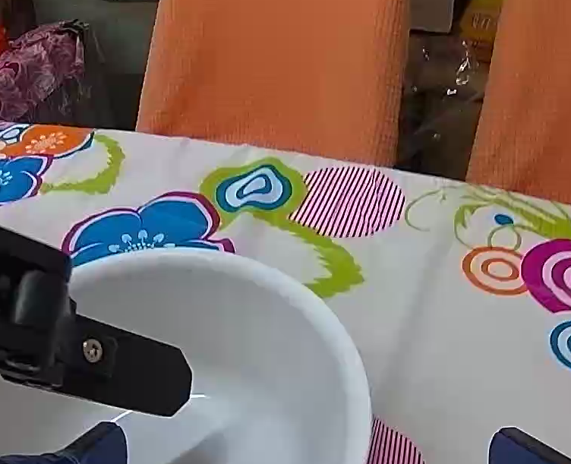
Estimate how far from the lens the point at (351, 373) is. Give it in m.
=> 0.124 metres
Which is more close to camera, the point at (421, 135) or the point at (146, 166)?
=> the point at (146, 166)
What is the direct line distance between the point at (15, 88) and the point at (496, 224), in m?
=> 1.274 metres
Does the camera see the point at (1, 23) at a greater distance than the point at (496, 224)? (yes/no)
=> yes
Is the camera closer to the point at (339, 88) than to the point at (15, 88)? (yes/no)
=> yes
